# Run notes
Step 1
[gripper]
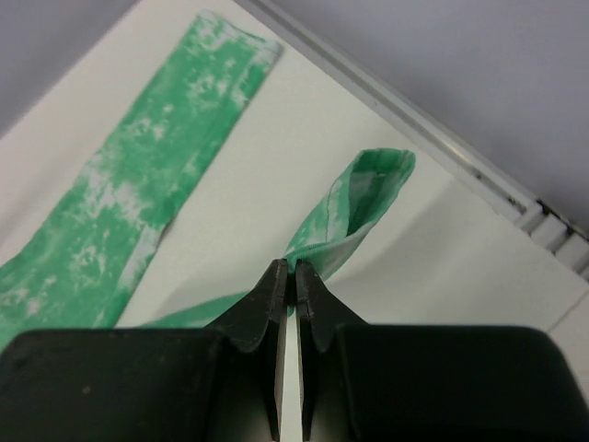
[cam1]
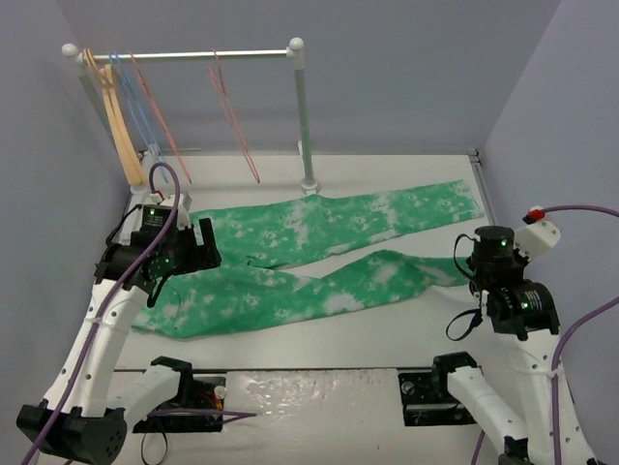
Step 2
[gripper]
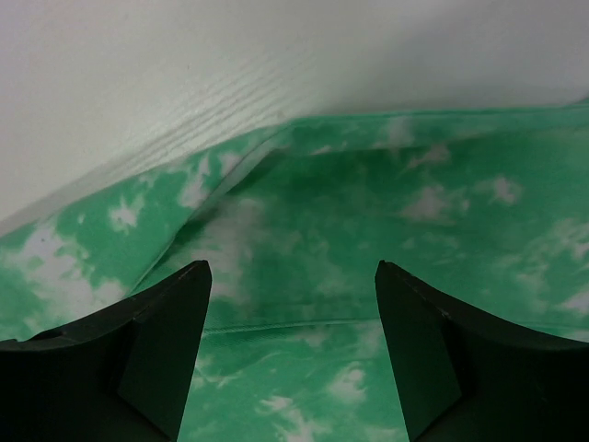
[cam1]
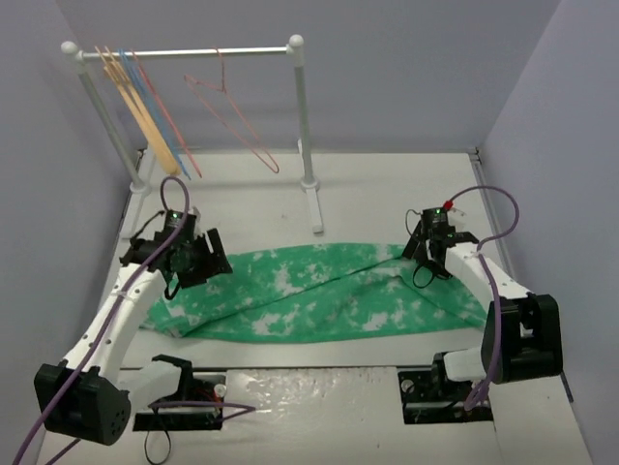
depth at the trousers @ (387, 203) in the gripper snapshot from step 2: 18.3 centimetres
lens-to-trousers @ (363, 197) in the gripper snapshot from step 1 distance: 17.2 centimetres
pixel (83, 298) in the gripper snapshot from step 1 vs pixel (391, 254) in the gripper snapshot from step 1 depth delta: 6.8 centimetres
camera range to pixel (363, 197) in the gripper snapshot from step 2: 18.3 centimetres
